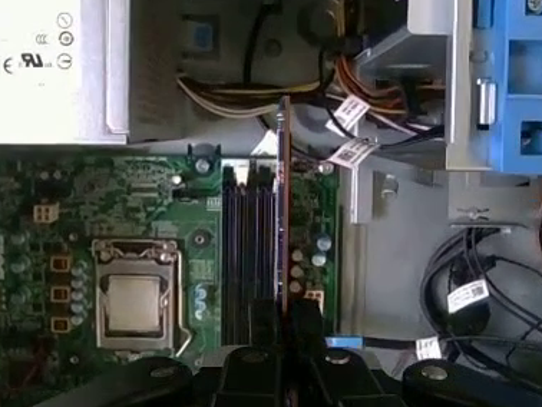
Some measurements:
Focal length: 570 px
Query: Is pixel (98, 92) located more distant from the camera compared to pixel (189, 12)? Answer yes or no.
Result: No
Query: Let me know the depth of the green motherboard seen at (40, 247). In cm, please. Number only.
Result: 33.3
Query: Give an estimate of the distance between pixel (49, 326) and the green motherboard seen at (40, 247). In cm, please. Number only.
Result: 4.8
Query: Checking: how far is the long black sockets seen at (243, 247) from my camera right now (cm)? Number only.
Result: 33.1
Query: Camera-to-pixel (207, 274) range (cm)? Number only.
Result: 34.0
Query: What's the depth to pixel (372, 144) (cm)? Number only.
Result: 33.1
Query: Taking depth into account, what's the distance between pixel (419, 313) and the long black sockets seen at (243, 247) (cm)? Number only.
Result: 12.2
